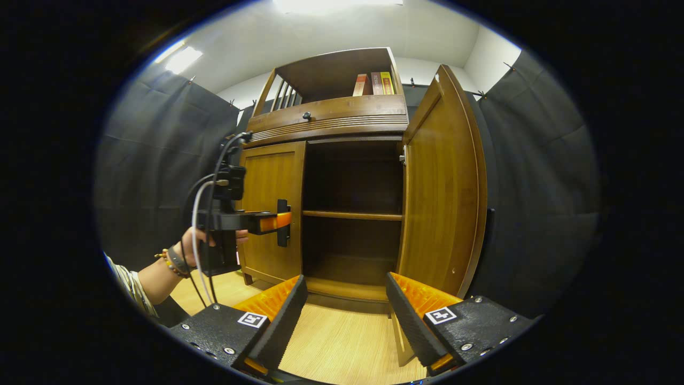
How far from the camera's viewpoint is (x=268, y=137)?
1.642 ft

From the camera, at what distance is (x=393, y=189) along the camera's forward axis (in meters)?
0.721

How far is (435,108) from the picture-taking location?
17.7 centimetres

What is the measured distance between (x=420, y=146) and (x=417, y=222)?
6.14 inches

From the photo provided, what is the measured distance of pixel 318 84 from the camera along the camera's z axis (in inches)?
28.23

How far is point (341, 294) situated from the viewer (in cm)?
47.0

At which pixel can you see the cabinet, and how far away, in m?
(326, 115), 0.449 m

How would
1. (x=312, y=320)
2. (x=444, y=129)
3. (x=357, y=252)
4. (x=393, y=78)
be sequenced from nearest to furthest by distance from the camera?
(x=444, y=129)
(x=312, y=320)
(x=393, y=78)
(x=357, y=252)

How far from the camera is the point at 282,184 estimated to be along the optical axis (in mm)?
482

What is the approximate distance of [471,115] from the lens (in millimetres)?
103

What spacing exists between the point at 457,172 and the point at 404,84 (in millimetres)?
1126

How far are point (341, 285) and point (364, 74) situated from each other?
37.52 inches

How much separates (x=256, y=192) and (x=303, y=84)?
0.696m

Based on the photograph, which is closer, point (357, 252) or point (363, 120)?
point (363, 120)

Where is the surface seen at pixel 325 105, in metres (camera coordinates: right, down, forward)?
(-0.055, -0.317, 0.452)

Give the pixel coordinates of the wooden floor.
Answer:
[342,347]

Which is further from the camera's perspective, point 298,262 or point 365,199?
point 365,199

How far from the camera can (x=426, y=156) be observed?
24.3 cm

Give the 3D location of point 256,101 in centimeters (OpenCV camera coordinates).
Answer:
(-74.8, -93.2, 111.7)
